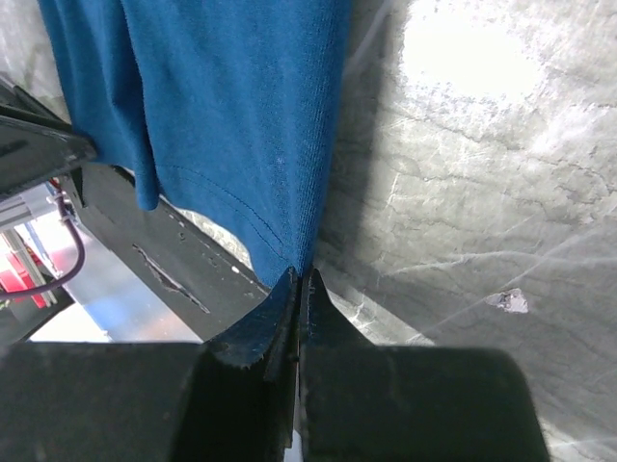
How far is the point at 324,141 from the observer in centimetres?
11.7

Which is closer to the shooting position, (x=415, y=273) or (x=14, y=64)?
(x=415, y=273)

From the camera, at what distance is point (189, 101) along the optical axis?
6.28 inches

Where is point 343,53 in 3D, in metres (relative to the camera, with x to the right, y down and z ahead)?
(0.008, -0.049, 0.104)

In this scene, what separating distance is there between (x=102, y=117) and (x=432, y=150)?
208 millimetres

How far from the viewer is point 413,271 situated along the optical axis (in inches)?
5.02

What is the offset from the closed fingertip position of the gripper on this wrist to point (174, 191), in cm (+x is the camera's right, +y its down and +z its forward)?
(-7.2, -3.9, 5.7)

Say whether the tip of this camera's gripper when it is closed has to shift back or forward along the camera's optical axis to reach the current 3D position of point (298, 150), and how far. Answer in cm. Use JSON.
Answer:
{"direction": "back", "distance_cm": 3.0}

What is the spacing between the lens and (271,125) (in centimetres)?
12.7

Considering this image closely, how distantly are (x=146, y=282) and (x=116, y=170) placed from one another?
116 mm

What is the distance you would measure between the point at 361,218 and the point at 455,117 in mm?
49

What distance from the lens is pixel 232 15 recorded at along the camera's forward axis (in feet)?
0.39

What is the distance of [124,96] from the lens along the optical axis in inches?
7.23

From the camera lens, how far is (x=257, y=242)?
169 millimetres

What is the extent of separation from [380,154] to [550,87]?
1.87 inches

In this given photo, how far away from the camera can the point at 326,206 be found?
0.14m

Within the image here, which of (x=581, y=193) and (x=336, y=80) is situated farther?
(x=336, y=80)

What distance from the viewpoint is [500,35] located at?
0.261 ft

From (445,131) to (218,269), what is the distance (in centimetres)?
17.0

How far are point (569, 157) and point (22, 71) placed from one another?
415 mm

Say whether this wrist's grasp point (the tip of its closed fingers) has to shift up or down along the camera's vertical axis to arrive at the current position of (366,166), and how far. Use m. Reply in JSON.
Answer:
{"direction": "up", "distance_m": 0.038}

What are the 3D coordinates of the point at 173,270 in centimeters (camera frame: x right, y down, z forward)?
(-10.7, 3.1, 28.2)

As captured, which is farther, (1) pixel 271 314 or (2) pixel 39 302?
(2) pixel 39 302

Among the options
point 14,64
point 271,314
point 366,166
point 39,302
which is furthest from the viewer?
point 39,302

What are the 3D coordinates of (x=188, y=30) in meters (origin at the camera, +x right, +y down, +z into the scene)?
(-0.046, -0.071, 0.134)

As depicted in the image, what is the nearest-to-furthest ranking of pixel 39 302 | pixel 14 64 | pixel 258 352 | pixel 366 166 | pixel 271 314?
1. pixel 258 352
2. pixel 271 314
3. pixel 366 166
4. pixel 14 64
5. pixel 39 302

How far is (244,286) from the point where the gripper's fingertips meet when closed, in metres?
0.08
